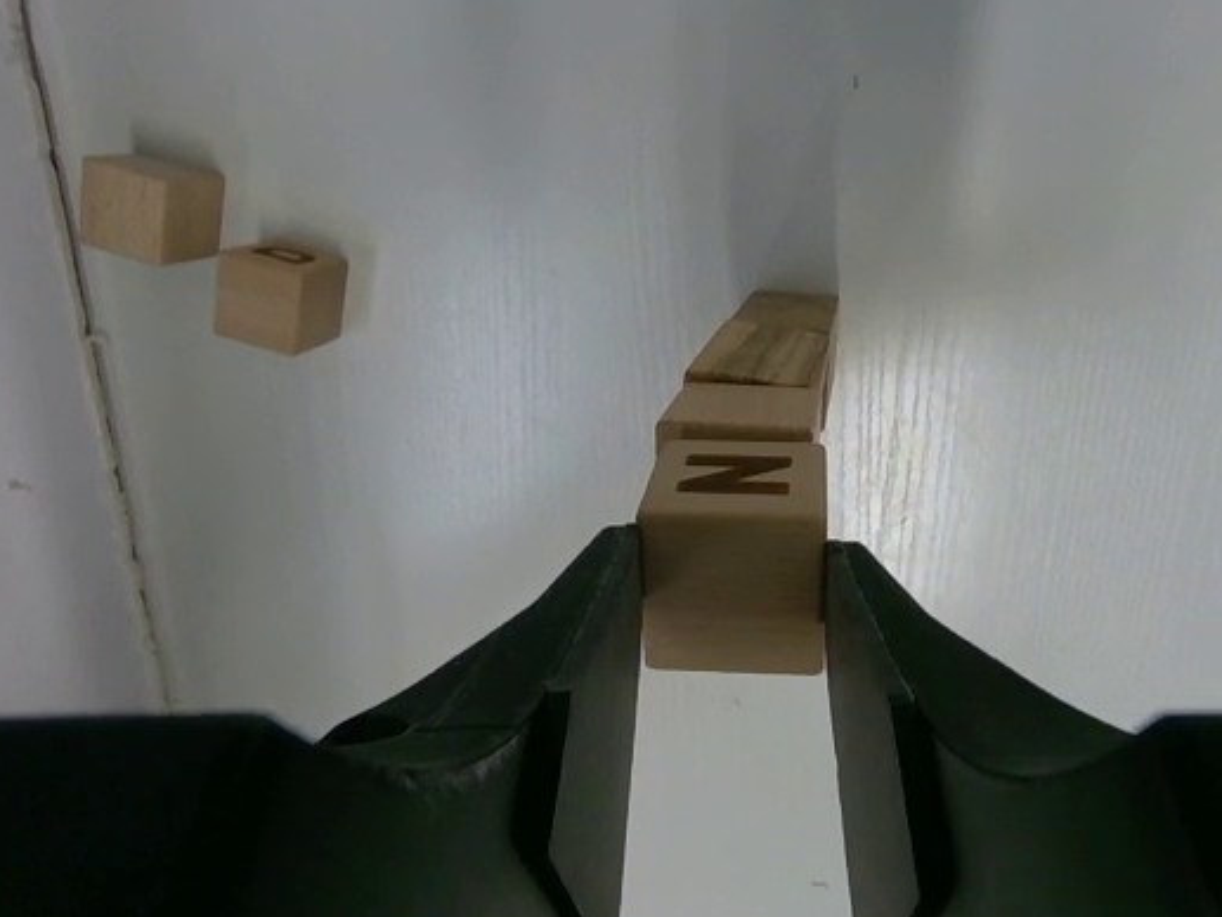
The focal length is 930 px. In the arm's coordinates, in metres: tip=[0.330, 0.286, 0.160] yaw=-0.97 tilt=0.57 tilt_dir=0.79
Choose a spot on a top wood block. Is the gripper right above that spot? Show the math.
Top wood block: pixel (731, 556)
Going straight down, the gripper lands at: (730, 559)
Gap right in the picture ~ 0.001 m
Gap up in the picture ~ 0.003 m
Picture right, in the arm's axes = (cos(yaw), sin(yaw)) = (cos(-0.97), sin(-0.97)) = (0.565, -0.825)
Picture up, in the arm's axes = (-sin(yaw), cos(yaw)) = (0.825, 0.565)
Move = gap right * picture right + gap up * picture up = 0.001 * (0.565, -0.825) + 0.003 * (0.825, 0.565) = (0.003, 0.001) m
Target = tip + move = (0.330, 0.286) + (0.003, 0.001) = (0.333, 0.287) m
Distance to move = sqrt(0.003**2 + 0.001**2) = 0.003 m
Lined up (within 0.02 m)? 0.003 < 0.02, so yes
